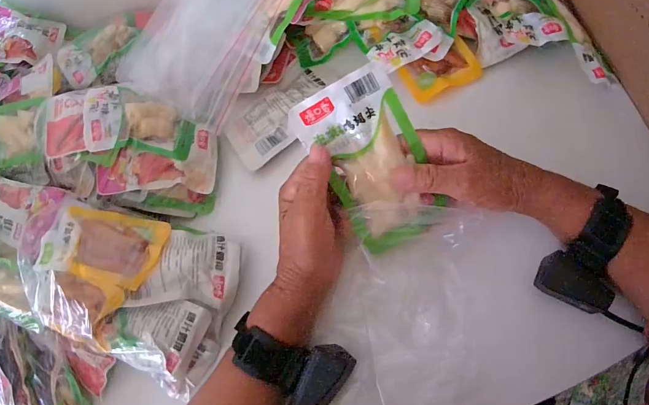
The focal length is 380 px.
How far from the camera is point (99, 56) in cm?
40.0

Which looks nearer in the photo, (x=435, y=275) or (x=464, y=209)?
(x=464, y=209)

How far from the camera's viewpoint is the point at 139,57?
37.6cm

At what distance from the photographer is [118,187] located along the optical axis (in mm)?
353

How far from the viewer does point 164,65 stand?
0.371 meters

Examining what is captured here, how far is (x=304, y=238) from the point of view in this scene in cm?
27.3

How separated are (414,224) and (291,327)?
0.129 metres

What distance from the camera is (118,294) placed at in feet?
0.941

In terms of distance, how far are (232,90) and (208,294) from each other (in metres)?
0.212

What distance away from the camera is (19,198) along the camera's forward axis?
1.043 ft

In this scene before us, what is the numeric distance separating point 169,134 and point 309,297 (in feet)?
0.745

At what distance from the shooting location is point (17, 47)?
0.354 meters

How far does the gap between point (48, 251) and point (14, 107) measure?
0.212 m

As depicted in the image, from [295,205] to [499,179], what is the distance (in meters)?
0.154

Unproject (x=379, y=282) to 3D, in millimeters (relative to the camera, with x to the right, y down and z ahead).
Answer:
(44, 64, 294)

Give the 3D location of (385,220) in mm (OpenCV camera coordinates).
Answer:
(48, 14, 298)

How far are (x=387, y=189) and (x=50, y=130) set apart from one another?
345mm

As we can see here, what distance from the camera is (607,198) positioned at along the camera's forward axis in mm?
238

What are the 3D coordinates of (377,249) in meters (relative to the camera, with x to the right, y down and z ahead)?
(0.045, 0.040, 0.313)
